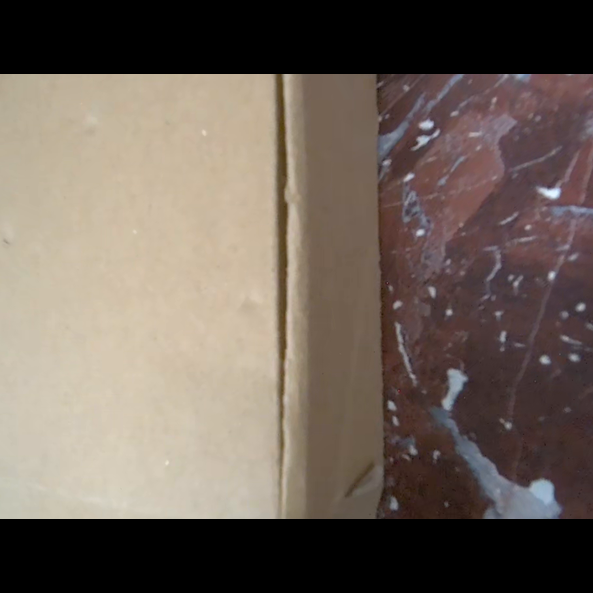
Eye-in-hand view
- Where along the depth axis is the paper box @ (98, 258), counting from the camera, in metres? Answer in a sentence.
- The distance from the camera to the paper box @ (98, 258) is 0.107m.
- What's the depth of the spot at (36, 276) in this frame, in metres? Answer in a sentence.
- Seen from the camera, the spot at (36, 276) lies at a depth of 0.118m.
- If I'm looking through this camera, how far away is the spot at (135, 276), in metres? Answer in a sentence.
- The spot at (135, 276) appears at a camera distance of 0.101m.
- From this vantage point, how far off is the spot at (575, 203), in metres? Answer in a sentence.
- The distance between the lens and the spot at (575, 203) is 0.108m.
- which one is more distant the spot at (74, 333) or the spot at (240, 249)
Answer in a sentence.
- Between the spot at (74, 333) and the spot at (240, 249), the more distant from the lens is the spot at (74, 333).
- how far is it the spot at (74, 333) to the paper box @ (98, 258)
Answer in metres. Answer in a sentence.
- Taking depth into account, the spot at (74, 333) and the paper box @ (98, 258) are 0.019m apart.
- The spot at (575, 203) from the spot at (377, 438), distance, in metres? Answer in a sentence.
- The estimated distance from the spot at (377, 438) to the spot at (575, 203) is 0.070m.
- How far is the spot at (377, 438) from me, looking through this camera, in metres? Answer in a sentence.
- The camera is separated from the spot at (377, 438) by 0.114m.
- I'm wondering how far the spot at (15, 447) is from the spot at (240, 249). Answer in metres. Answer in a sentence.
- As the crow flies, the spot at (240, 249) to the spot at (15, 447) is 0.088m.
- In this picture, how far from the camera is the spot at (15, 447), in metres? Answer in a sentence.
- From the lens, the spot at (15, 447) is about 0.118m away.
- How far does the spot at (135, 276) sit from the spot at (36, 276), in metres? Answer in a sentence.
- Taking depth into account, the spot at (36, 276) and the spot at (135, 276) are 0.038m apart.
